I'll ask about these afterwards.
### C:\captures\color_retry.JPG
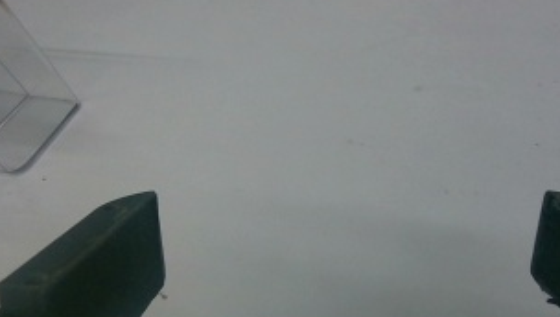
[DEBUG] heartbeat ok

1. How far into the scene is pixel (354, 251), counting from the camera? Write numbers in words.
one hundred sixty-three millimetres
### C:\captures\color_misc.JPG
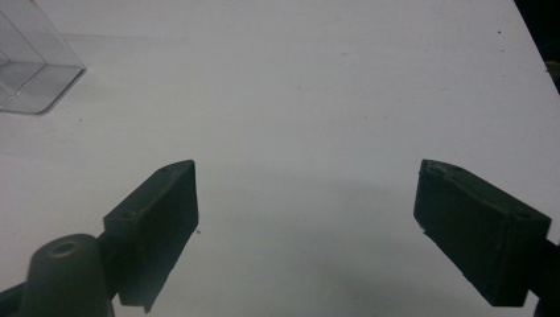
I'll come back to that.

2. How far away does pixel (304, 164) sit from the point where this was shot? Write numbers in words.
one hundred sixty-six millimetres
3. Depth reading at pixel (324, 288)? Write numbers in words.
one hundred twenty-seven millimetres
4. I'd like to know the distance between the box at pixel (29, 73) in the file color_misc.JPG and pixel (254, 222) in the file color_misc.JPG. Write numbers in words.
two hundred twenty-nine millimetres
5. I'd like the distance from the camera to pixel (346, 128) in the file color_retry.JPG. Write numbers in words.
two hundred nine millimetres
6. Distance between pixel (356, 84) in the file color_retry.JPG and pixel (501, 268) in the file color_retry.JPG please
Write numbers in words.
one hundred twenty-six millimetres
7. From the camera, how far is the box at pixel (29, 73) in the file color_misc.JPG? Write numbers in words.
two hundred thirty millimetres
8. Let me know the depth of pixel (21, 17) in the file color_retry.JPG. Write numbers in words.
three hundred fifty millimetres
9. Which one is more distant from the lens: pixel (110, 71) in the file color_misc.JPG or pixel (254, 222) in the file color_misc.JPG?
pixel (110, 71) in the file color_misc.JPG
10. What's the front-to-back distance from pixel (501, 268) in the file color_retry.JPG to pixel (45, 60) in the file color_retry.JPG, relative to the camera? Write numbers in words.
eighty-four millimetres
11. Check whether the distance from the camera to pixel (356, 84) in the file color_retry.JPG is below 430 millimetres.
yes
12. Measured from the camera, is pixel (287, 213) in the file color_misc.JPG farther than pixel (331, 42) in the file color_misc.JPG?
no
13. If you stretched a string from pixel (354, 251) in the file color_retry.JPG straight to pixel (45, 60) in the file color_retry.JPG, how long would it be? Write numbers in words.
one hundred ninety-eight millimetres
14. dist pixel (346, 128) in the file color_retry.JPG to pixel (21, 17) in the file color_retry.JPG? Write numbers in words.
three hundred one millimetres
